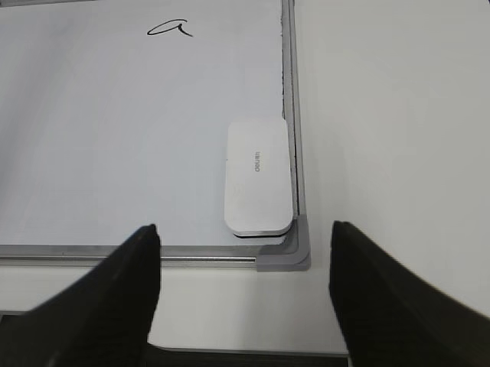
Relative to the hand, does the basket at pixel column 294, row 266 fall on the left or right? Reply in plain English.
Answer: This photo doesn't show any basket.
